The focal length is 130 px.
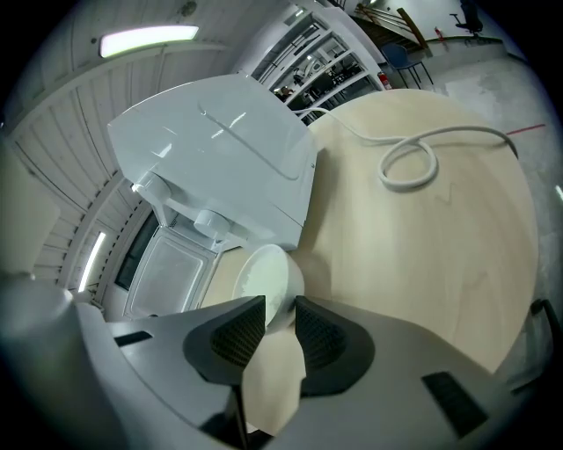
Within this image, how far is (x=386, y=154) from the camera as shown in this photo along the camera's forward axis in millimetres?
130

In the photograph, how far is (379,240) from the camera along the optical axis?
0.110 metres

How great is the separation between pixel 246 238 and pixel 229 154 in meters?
0.101

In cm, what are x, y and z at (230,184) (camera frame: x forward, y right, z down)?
(11.9, -4.7, -4.5)

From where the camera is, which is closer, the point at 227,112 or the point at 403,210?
the point at 403,210

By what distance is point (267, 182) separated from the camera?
147 millimetres

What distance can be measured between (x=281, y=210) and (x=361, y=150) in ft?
0.584

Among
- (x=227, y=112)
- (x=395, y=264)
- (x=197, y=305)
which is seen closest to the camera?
(x=395, y=264)

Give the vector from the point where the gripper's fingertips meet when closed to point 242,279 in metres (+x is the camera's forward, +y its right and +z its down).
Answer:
(0.058, -0.041, 0.009)

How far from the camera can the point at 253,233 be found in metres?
0.154

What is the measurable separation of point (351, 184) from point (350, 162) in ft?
0.182

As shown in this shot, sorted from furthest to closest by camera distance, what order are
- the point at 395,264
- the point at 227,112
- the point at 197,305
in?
the point at 197,305 > the point at 227,112 > the point at 395,264

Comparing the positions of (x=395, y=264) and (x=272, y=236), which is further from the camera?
(x=272, y=236)

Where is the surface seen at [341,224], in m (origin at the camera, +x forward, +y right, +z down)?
(0.154, 0.076, -0.008)

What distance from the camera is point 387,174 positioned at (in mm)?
128

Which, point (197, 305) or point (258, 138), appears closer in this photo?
point (258, 138)

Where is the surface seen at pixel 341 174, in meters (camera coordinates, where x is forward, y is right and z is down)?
(0.196, 0.101, -0.092)

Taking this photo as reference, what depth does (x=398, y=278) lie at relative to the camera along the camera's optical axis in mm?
83

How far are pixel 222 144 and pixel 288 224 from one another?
11.3 centimetres

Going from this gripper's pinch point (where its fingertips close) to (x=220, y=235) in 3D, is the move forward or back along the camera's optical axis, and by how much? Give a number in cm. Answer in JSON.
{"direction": "forward", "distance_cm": 3.4}

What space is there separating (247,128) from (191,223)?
42.8 cm

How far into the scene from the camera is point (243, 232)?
0.156 m

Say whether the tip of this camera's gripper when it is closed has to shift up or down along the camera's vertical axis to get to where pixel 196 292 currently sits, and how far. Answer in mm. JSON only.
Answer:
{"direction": "down", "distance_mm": 171}

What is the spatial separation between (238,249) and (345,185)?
309 mm

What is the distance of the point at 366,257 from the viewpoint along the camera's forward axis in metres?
0.114

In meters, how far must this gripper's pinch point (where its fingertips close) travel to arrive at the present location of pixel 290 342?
0.071

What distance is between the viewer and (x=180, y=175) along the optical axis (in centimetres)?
9.6
